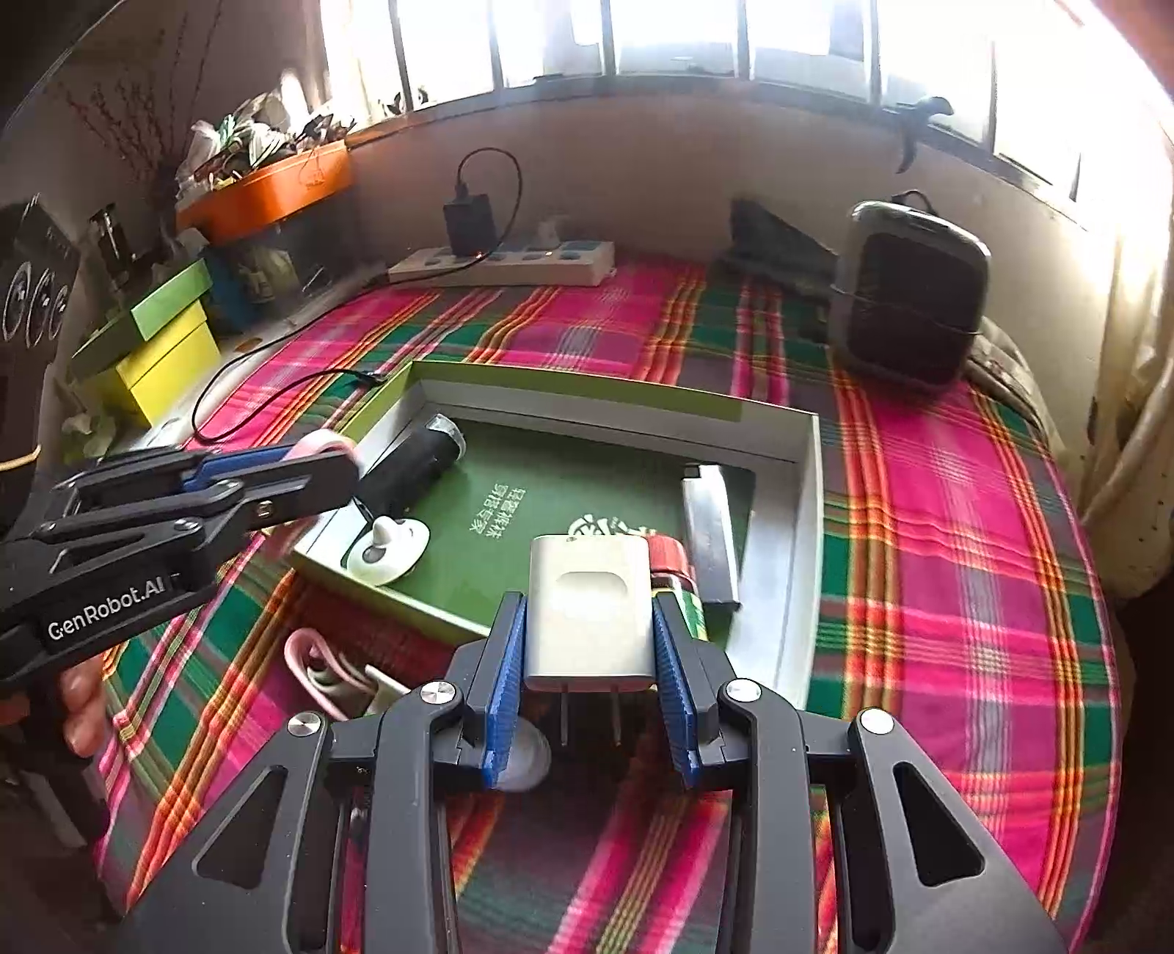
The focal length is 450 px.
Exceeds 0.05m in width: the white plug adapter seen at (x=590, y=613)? No.
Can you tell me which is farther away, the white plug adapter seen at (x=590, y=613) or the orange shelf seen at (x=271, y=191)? The more distant is the orange shelf.
